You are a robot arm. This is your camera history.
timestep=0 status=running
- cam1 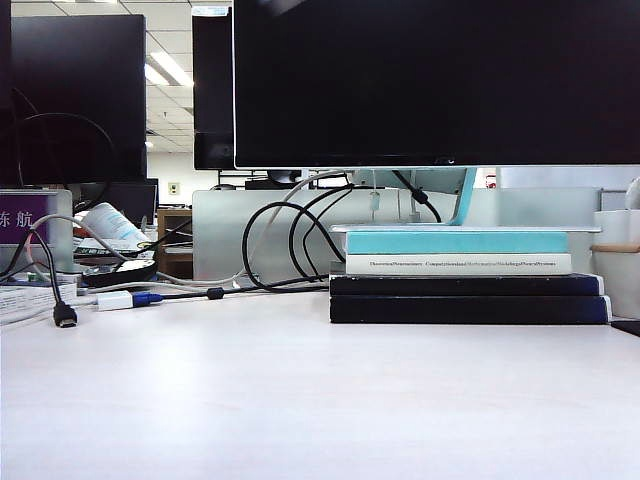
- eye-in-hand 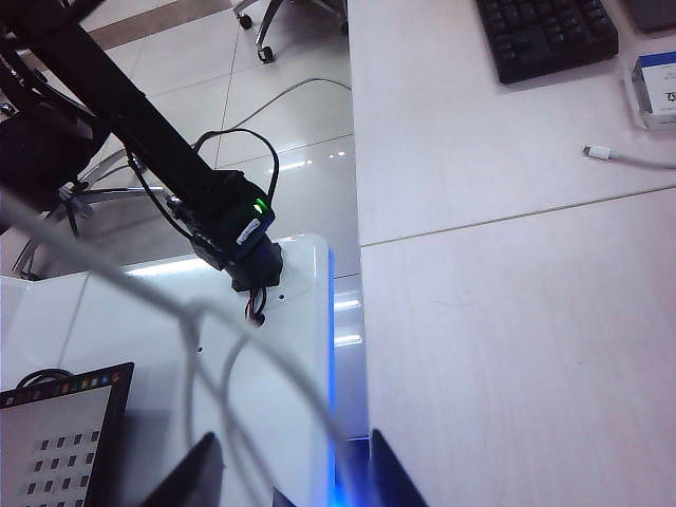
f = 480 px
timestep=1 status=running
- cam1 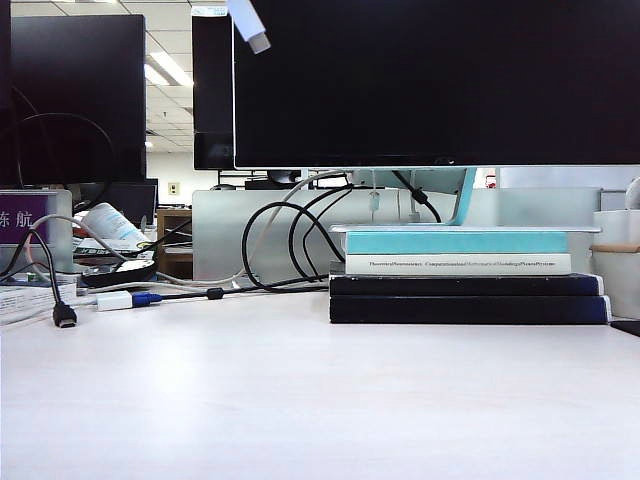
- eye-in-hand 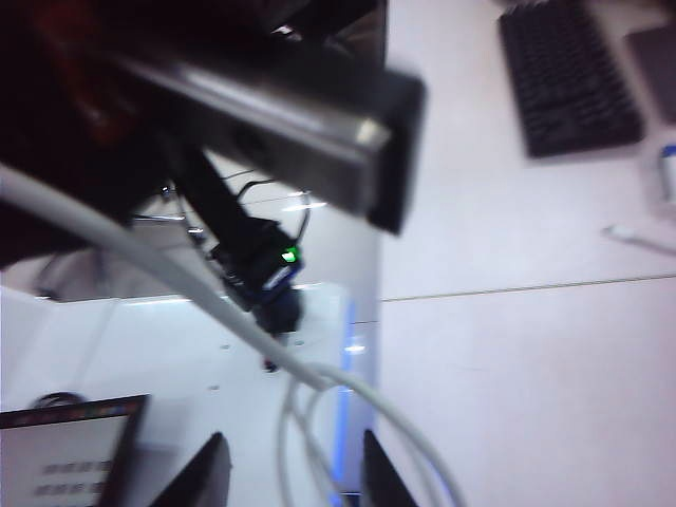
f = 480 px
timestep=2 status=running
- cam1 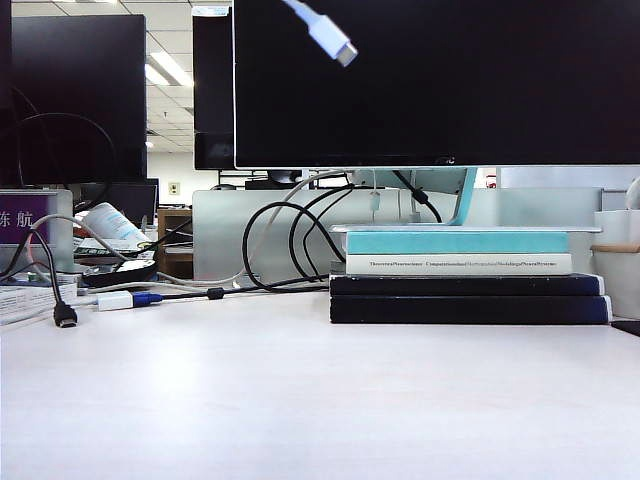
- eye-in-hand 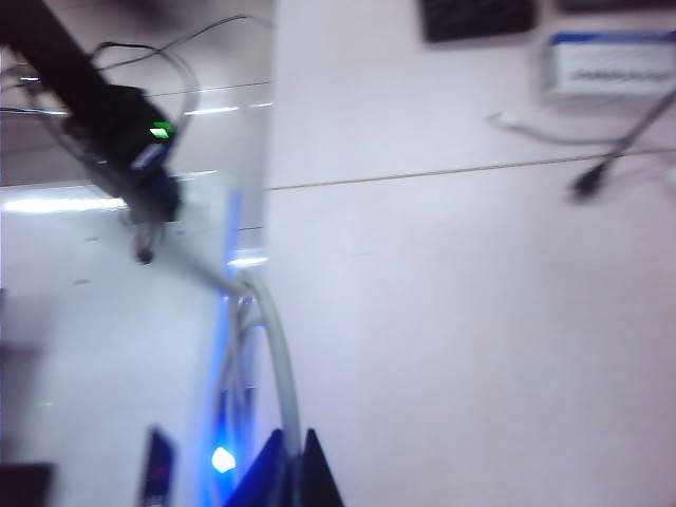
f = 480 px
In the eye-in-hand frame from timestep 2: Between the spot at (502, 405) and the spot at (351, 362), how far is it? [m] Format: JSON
{"result_m": 0.130}
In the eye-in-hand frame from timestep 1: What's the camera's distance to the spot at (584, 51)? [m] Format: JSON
{"result_m": 0.710}
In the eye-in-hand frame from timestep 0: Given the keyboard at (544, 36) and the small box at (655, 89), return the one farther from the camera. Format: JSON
{"result": "keyboard"}
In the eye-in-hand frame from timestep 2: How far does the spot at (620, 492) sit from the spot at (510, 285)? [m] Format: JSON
{"result_m": 0.180}
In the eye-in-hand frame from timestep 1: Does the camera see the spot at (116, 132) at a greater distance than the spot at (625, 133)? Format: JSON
{"result": false}
